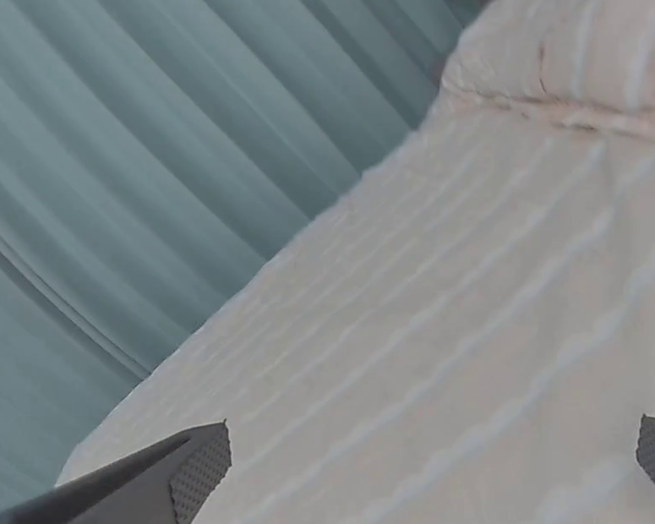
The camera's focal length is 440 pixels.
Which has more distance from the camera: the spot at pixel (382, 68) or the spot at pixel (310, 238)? spot at pixel (382, 68)
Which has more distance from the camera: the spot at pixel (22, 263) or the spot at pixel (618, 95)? spot at pixel (22, 263)
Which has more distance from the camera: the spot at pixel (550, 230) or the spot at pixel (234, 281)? spot at pixel (234, 281)
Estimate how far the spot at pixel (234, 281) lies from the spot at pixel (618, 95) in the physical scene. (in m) 1.246
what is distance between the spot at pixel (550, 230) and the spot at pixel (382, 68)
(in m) 1.037
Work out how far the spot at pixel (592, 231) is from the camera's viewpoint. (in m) 0.289
